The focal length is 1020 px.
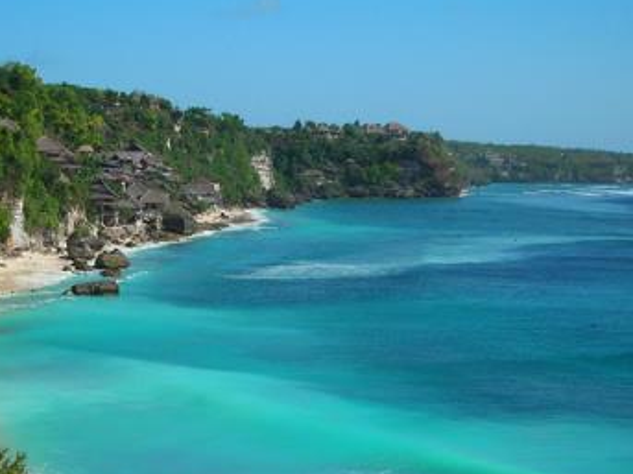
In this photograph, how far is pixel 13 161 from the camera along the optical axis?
2202 inches

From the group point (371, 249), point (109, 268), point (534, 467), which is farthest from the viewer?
point (371, 249)

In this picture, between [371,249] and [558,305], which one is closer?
[558,305]

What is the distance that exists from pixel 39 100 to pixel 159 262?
23.9 m

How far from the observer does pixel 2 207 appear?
182ft

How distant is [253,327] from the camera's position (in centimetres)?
3948

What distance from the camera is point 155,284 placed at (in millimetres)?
50906

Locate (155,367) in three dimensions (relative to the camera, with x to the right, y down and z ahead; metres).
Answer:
(-4.97, 4.06, 31.07)

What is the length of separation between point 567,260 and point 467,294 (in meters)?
18.5

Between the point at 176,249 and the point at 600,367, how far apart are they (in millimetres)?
42429

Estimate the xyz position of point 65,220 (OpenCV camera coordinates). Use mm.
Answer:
(-16590, -1121, 66182)

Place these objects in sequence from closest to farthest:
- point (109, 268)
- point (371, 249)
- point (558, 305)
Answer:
point (558, 305), point (109, 268), point (371, 249)

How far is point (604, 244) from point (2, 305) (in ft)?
166

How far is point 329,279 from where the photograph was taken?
55070mm

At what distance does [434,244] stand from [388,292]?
29997mm

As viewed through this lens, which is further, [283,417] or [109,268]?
[109,268]

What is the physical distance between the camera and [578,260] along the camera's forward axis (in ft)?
215

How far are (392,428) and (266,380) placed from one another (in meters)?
6.18

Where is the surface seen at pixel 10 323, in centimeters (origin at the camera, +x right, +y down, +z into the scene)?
(-1156, 326, 3744)

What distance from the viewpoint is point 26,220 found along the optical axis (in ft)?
195

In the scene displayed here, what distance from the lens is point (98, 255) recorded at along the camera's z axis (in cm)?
5735

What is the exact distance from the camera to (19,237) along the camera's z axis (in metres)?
58.4

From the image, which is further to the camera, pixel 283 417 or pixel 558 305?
pixel 558 305
